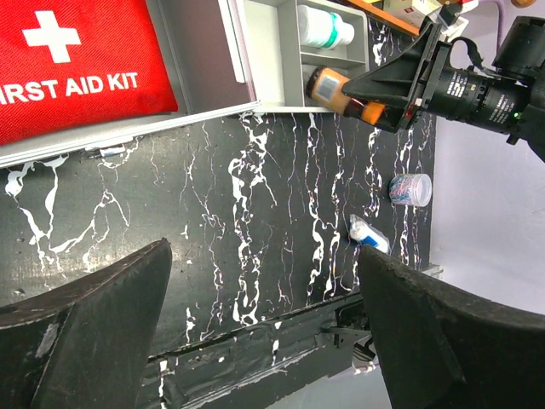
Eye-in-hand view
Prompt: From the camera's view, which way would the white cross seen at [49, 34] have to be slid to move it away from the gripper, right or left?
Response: Left.

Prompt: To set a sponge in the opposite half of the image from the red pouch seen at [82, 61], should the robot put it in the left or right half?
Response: Right.

